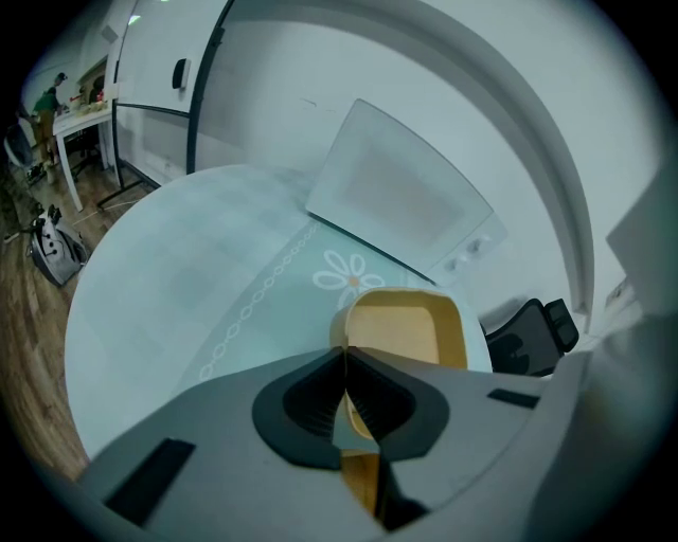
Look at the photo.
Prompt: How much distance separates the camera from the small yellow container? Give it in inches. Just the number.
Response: 6.6

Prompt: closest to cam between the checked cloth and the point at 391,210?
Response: Not in view

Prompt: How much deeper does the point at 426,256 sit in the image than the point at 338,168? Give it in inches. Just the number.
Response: 4.1

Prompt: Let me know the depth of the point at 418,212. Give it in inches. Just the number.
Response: 12.0

